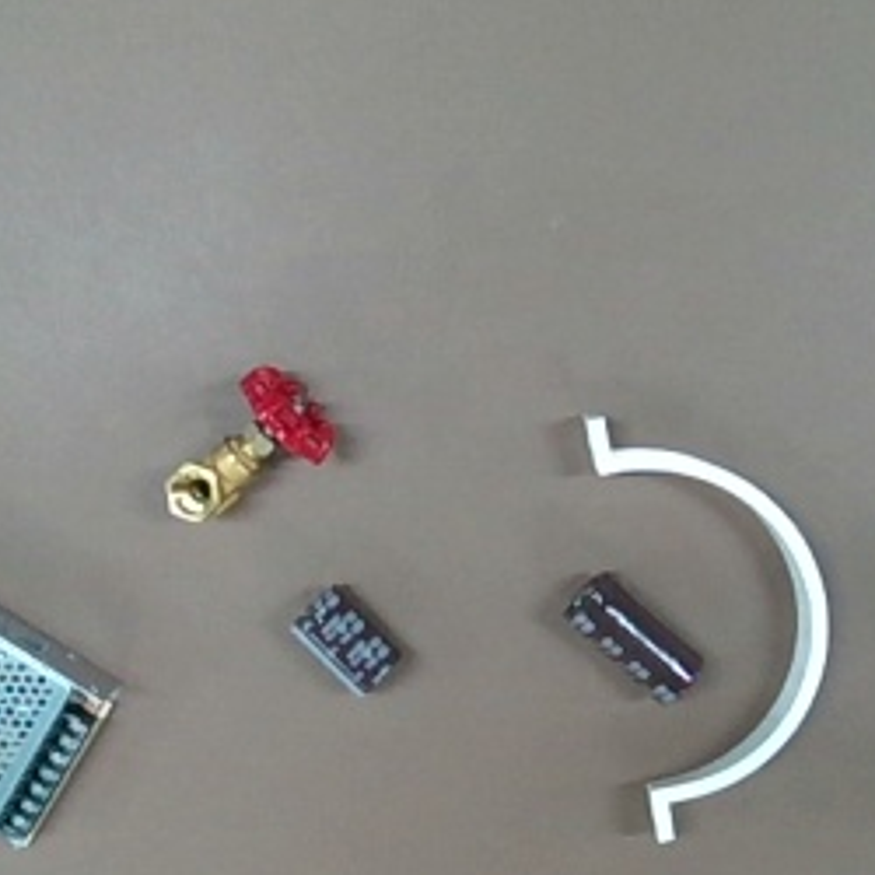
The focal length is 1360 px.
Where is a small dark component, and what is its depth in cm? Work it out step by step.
Position in the image: (610, 617)
Opposite edges: (579, 588), (688, 687)
Span in the image = sqrt((688 - 579)**2 + (687 - 588)**2) = 147 px
Actual span ~ 6.6 cm
Depth = focal length * actual span / span in the image = 1360 * 6.6 / 147 = 61.1 cm
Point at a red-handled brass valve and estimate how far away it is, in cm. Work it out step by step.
Position in the image: (204, 488)
Opposite edges: (168, 476), (316, 402)
Span in the image = sqrt((316 - 168)**2 + (476 - 402)**2) = 165 px
Actual span ~ 7.3 cm
Depth = focal length * actual span / span in the image = 1360 * 7.3 / 165 = 60.2 cm
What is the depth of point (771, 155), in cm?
60.3
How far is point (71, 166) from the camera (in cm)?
62.3
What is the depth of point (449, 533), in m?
0.635
